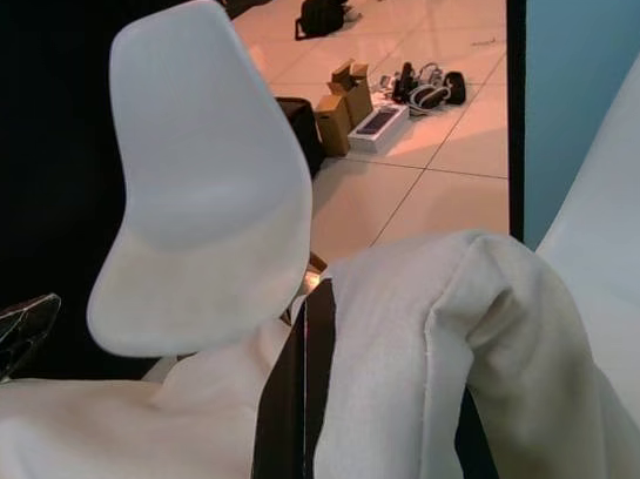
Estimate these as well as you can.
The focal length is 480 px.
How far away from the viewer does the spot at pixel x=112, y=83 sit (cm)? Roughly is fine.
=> 92
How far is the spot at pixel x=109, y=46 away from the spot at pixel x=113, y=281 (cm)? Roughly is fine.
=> 48
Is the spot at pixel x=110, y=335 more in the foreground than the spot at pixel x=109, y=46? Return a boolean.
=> true
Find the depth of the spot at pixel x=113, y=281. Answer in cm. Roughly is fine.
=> 89
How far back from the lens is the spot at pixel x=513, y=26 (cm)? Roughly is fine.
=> 56
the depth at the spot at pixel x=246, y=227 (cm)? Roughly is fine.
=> 90
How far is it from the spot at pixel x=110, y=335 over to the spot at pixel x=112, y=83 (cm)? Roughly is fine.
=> 48
